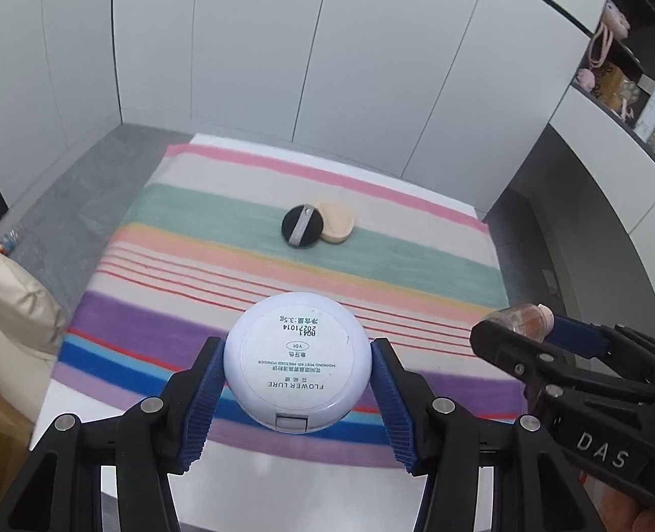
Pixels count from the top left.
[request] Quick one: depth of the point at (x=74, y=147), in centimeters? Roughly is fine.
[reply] The depth is 92 centimeters.
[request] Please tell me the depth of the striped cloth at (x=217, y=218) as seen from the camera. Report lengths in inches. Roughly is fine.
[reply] Roughly 15 inches.
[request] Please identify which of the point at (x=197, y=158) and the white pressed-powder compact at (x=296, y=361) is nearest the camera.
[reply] The white pressed-powder compact at (x=296, y=361), by the look of it.
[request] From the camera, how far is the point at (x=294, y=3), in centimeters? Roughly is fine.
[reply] It's about 75 centimeters away.
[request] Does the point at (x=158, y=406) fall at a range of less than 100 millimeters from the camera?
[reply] yes
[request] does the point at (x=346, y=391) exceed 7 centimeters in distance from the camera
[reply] yes
